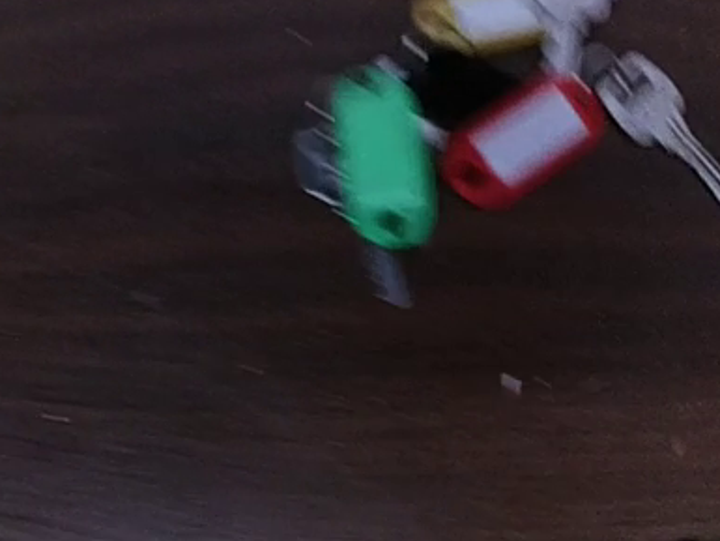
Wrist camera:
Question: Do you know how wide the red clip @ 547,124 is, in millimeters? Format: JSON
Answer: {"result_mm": 28}

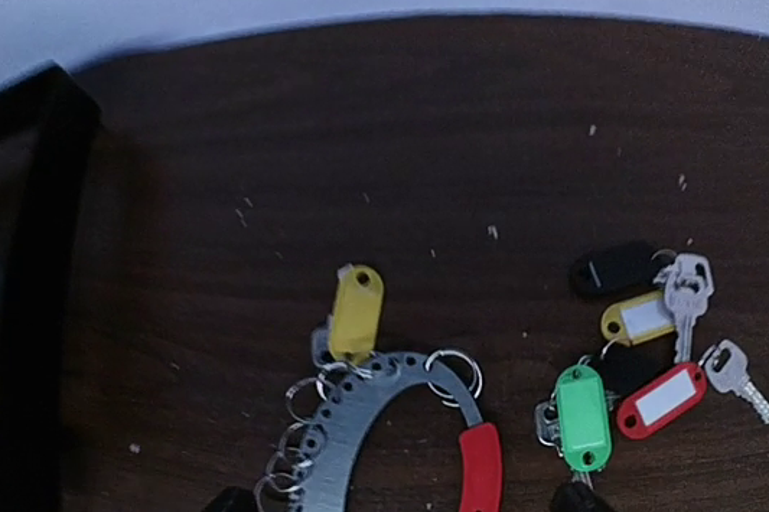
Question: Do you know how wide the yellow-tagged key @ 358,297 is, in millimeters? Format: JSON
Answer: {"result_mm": 21}

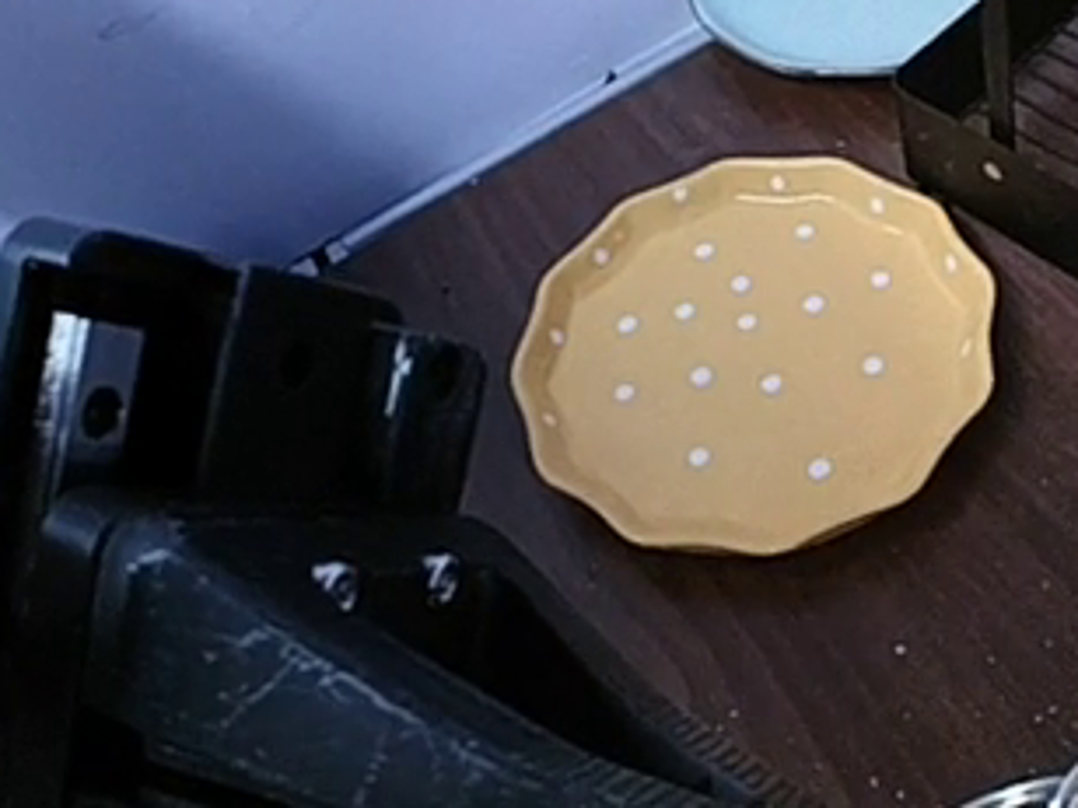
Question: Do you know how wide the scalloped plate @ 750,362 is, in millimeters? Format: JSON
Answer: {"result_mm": 191}

